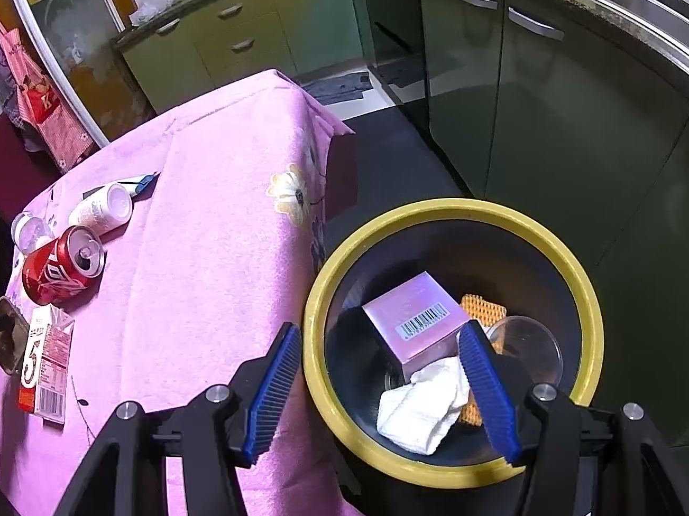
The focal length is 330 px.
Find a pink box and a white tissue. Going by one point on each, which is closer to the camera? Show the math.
Pink box: pixel (418, 317), depth ≈ 29.4 cm
White tissue: pixel (418, 413), depth ≈ 22.2 cm
Comparison: 22.2 < 29.4
Answer: white tissue
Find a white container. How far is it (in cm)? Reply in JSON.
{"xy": [103, 210], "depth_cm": 24.1}
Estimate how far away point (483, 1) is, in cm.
47.3
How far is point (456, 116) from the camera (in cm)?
90.0
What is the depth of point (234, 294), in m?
0.210
